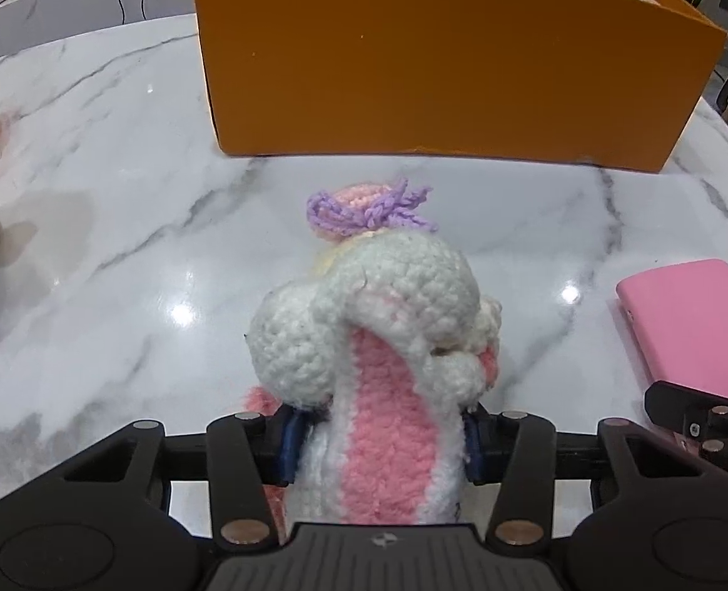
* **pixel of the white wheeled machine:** Not in the image
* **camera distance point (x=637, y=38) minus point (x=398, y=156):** -2.7 inches
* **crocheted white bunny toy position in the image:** (x=377, y=305)
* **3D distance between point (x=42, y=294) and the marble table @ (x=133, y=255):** 2.0 inches
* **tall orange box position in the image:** (x=446, y=67)
